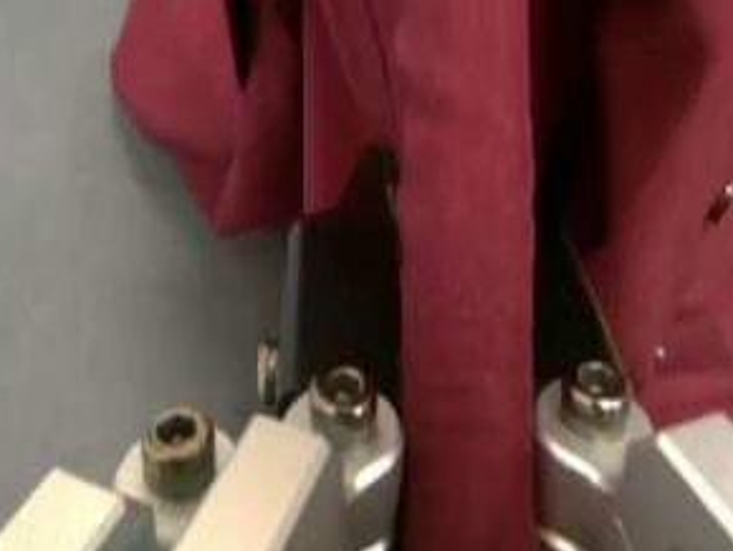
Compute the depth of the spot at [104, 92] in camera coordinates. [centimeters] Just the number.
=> 50.9
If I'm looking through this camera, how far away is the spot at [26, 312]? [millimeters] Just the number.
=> 465
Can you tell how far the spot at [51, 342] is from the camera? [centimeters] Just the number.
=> 46.1
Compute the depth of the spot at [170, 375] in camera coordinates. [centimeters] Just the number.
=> 45.6
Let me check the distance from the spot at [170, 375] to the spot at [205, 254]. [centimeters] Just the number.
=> 5.8
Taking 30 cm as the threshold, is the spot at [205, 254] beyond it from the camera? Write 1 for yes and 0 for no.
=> 1
